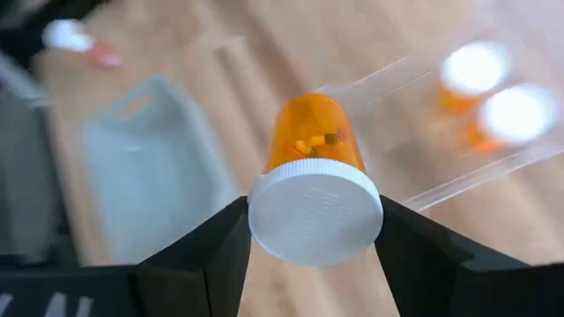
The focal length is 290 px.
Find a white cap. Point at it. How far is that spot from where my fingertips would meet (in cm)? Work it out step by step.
Where the fingertips would meet: at (316, 206), depth ≈ 10.9 cm
White cap: at (315, 212), depth ≈ 8.8 cm
Ahead = object depth − fingertip depth = 8.8 − 10.9 = -2.1 cm
Right of the fingertips ≈ -0.2 cm
Down from the fingertips ≈ -0.1 cm
Distance = √(ahead² + right² + down²) = √((-2.1)² + (-0.2)² + (-0.1)²) = 2.1 cm
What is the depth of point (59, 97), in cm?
48.9
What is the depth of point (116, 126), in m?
0.36
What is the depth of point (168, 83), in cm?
32.8
